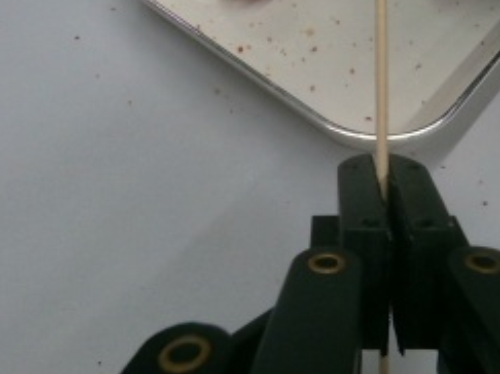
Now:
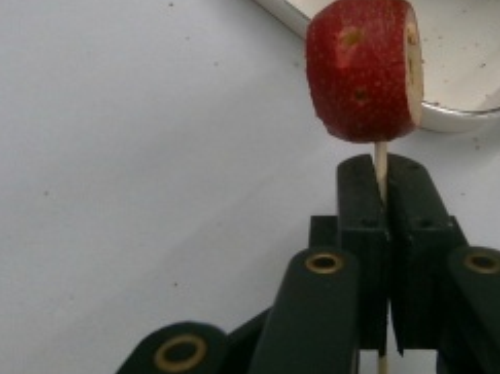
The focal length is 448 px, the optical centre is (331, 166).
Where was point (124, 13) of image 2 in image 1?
[26, 55]
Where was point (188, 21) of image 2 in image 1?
[97, 55]
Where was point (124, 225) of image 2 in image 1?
[41, 303]
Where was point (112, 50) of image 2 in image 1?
[15, 101]
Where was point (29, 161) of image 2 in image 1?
out of view
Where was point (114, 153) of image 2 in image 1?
[25, 222]
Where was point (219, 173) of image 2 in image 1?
[139, 230]
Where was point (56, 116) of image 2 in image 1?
out of view
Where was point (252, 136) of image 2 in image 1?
[172, 183]
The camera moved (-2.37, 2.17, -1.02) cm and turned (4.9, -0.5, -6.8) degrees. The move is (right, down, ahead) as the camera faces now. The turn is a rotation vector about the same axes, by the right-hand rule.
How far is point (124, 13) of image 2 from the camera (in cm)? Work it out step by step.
Same point in image 1: (26, 55)
Lens distortion: small
With the camera's turn undone = (26, 55) rotated by (-4.9, 0.5, 6.8) degrees = (50, 61)
Parallax in x = 50 - 124 = -74 px
Pixels from centre = 50 - 331 = -281 px
Depth = (focal length × move right - pixels from centre × move ahead) / parallax = (448 × (-2.37) - (-281) × (-1.02)) / (-74) = (-1061.76 - 286.62) / (-74) = -1348.38 / (-74) = 18.2 cm
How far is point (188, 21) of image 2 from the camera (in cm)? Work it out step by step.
Same point in image 1: (97, 55)
Lens distortion: small
With the camera's turn undone = (97, 55) rotated by (-4.9, 0.5, 6.8) degrees = (119, 69)
Parallax in x = 119 - 188 = -69 px
Pixels from centre = 119 - 331 = -212 px
Depth = (focal length × move right - pixels from centre × move ahead) / parallax = (448 × (-2.37) - (-212) × (-1.02)) / (-69) = (-1061.76 - 216.24) / (-69) = -1278 / (-69) = 18.5 cm
